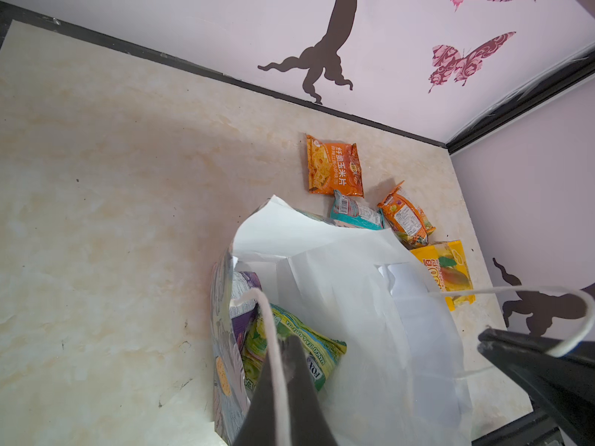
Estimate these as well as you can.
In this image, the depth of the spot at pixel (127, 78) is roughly 42.1 cm.
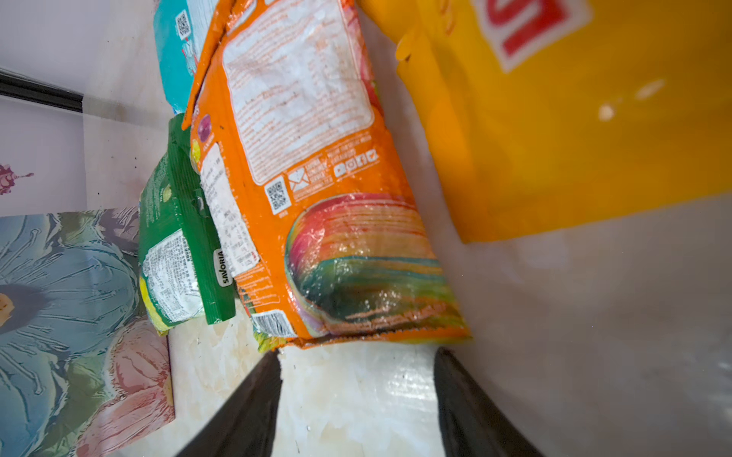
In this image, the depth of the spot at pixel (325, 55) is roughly 9.3 cm.
